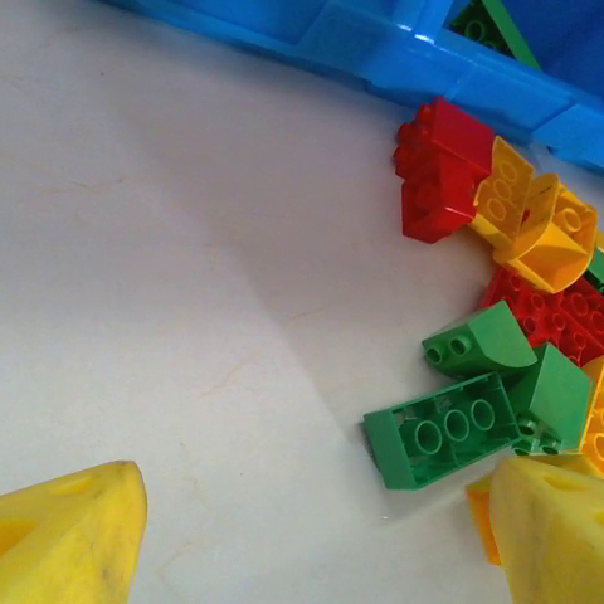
The green brick at (427, 437) within 6 cm of the fingers' ends?
nope
